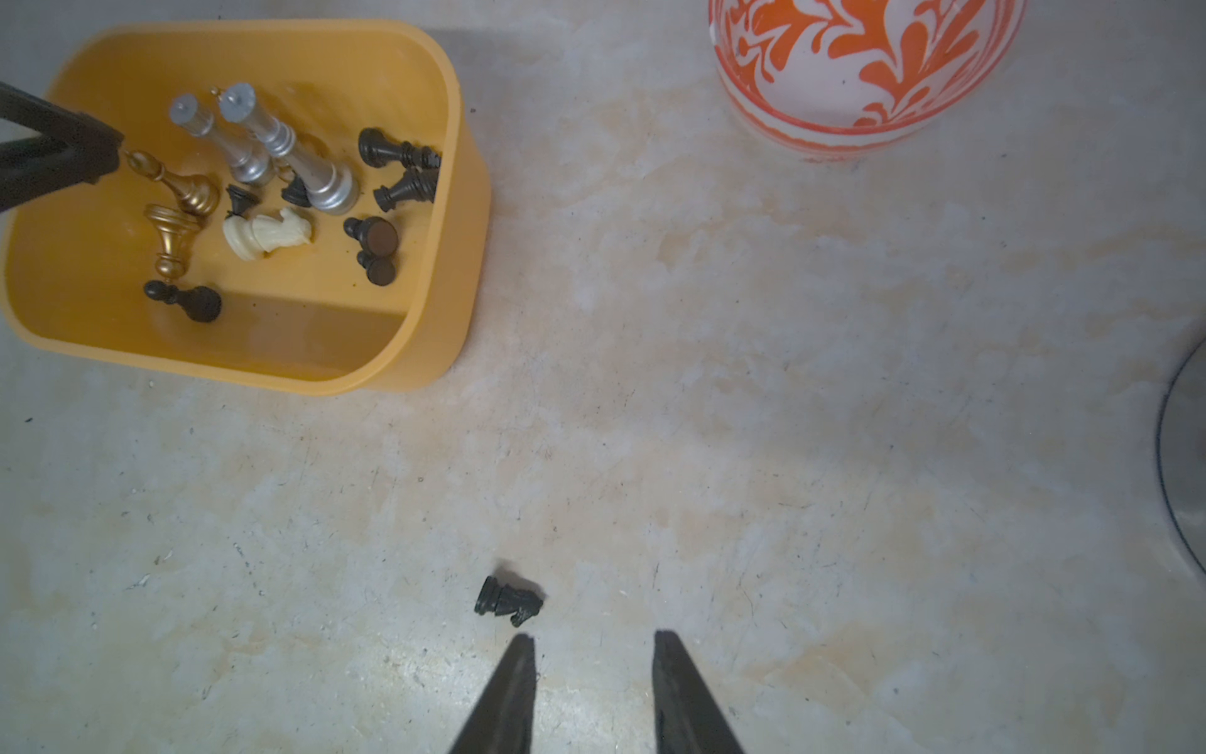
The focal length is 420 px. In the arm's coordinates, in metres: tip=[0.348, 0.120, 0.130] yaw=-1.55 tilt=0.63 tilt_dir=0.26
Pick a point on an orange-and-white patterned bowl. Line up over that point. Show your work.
Orange-and-white patterned bowl: pixel (839, 74)
Where the gripper would land: (639, 540)
Gap right in the image: about 0.102 m
Gap up in the image: about 0.214 m
Image right, in the arm's axes = (cos(yaw), sin(yaw)) = (cos(-1.55), sin(-1.55)) = (0.021, -1.000)
Image up, in the arm's axes = (-sin(yaw), cos(yaw)) = (1.000, 0.021)
Move = gap right * image right + gap up * image up = 0.102 * (0.021, -1.000) + 0.214 * (1.000, 0.021) = (0.216, -0.098) m
Goal = tip + move = (0.348, 0.120) + (0.216, -0.098) = (0.564, 0.022) m
Length of the move = sqrt(0.216^2 + (-0.098)^2) = 0.237 m
Lined up to begin with (within 0.02 m)? 0.237 >= 0.02, so no
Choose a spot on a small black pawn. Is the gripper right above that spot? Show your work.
Small black pawn: pixel (198, 300)
Where the gripper would land: (639, 540)
Gap right in the image: about -0.265 m
Gap up in the image: about 0.127 m
Image right, in the arm's axes = (cos(yaw), sin(yaw)) = (cos(-1.55), sin(-1.55)) = (0.021, -1.000)
Image up, in the arm's axes = (-sin(yaw), cos(yaw)) = (1.000, 0.021)
Move = gap right * image right + gap up * image up = -0.265 * (0.021, -1.000) + 0.127 * (1.000, 0.021) = (0.121, 0.268) m
Goal = tip + move = (0.348, 0.120) + (0.121, 0.268) = (0.469, 0.388) m
Length of the move = sqrt(0.121^2 + 0.268^2) = 0.294 m
Lined up (within 0.02 m)? 0.294 >= 0.02, so no
